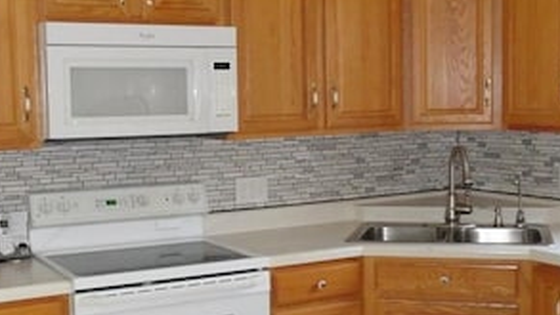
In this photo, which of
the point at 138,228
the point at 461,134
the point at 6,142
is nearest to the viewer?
the point at 6,142

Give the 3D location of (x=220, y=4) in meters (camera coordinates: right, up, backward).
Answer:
(-0.23, 0.60, -3.21)

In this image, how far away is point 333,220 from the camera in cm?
384

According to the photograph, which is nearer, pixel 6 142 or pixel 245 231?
pixel 6 142

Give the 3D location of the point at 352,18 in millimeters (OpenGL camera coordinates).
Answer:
(308, 595, -3521)

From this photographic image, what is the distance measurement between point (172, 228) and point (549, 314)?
1.52 meters

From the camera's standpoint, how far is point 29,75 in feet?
9.36

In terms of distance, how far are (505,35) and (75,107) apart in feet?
6.06

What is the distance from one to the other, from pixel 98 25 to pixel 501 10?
67.9 inches

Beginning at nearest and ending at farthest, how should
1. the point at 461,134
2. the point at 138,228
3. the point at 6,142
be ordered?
the point at 6,142 → the point at 138,228 → the point at 461,134

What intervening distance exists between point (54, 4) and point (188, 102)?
1.97 ft

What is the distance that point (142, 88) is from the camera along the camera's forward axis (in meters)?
3.01

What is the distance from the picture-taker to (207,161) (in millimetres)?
3545

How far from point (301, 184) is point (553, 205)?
3.72 ft

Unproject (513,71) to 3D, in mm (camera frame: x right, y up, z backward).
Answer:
(990, 365, -3530)

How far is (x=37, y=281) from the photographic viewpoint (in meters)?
2.70

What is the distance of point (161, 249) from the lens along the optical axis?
322 cm

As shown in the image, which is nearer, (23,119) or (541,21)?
(23,119)

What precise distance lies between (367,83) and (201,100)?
829 millimetres

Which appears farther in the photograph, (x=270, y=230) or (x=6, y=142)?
(x=270, y=230)

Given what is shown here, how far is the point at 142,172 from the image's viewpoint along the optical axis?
339cm

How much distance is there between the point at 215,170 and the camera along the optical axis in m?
3.56

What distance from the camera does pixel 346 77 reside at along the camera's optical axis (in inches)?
139
